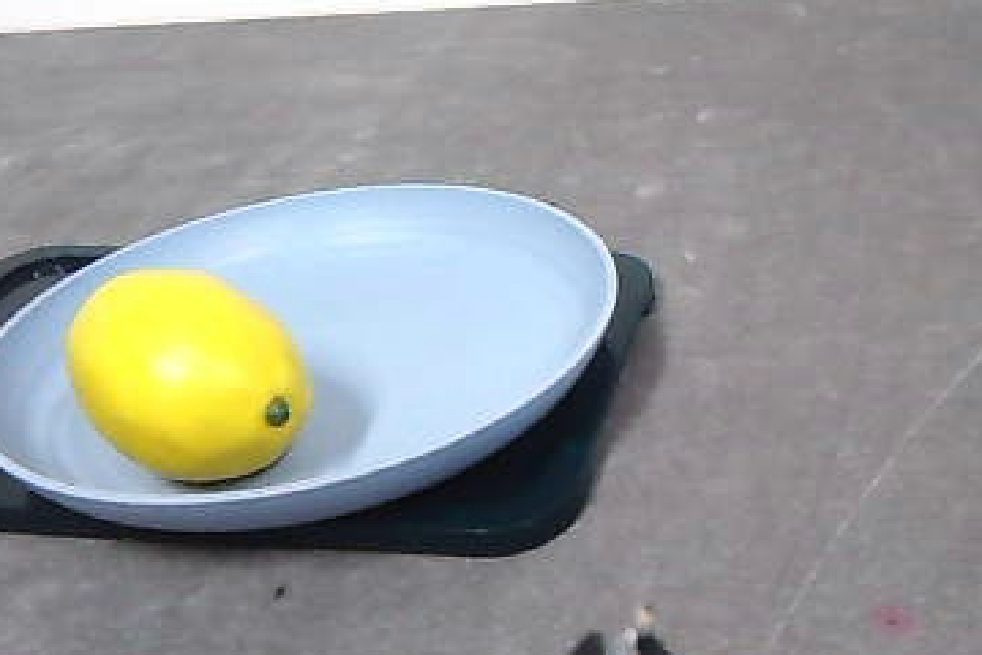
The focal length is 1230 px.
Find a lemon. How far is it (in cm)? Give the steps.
Position in the image: (189, 375)
Endpoints: (82, 305), (288, 443)
Span in the image = √((288 - 82)² + (443 - 305)²) = 248 px
True span ≈ 6.9 cm
Depth = focal length × true span / span in the image = 1230 × 6.9 / 248 = 34.2 cm
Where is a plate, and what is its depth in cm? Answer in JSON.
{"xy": [443, 309], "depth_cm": 42.5}
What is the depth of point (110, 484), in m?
0.356
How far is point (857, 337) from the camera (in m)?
0.405
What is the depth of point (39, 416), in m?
0.378
